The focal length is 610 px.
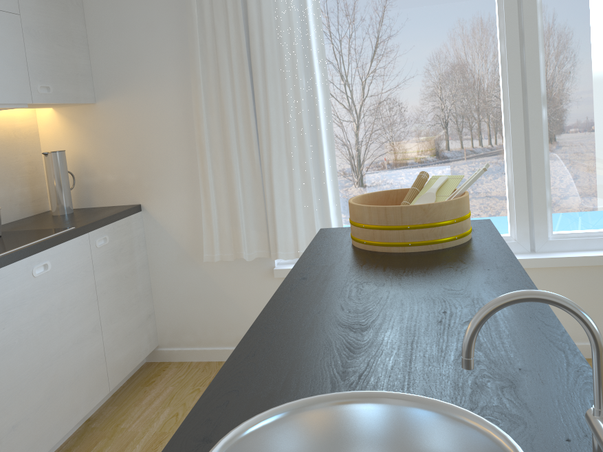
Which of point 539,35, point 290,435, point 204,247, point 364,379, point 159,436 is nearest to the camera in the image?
point 290,435

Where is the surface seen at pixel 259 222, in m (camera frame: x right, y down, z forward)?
(-0.23, -0.02, 3.30)

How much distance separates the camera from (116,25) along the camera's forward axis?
3300 millimetres

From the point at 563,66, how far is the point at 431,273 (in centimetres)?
200

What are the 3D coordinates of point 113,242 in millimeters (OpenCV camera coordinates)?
(-978, 87, 3156)

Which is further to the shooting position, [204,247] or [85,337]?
[204,247]

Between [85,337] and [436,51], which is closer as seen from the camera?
[85,337]

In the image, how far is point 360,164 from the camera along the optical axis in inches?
130

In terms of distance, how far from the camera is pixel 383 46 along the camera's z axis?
317cm

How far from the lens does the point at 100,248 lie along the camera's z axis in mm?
3015

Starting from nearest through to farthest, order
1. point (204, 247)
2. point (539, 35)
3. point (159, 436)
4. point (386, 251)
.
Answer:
1. point (386, 251)
2. point (159, 436)
3. point (539, 35)
4. point (204, 247)

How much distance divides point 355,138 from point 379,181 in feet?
0.87

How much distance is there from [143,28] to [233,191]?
1042 millimetres

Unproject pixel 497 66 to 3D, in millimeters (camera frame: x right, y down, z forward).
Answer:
(1001, -817, 3093)

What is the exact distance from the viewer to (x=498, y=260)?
162 centimetres

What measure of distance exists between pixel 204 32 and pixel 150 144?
0.70 metres

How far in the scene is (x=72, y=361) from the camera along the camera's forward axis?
274 centimetres

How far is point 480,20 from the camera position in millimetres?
3062

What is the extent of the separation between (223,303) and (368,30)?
1720 millimetres

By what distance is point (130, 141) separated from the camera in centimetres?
342

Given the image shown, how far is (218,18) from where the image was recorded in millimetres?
3128

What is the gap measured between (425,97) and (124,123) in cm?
168
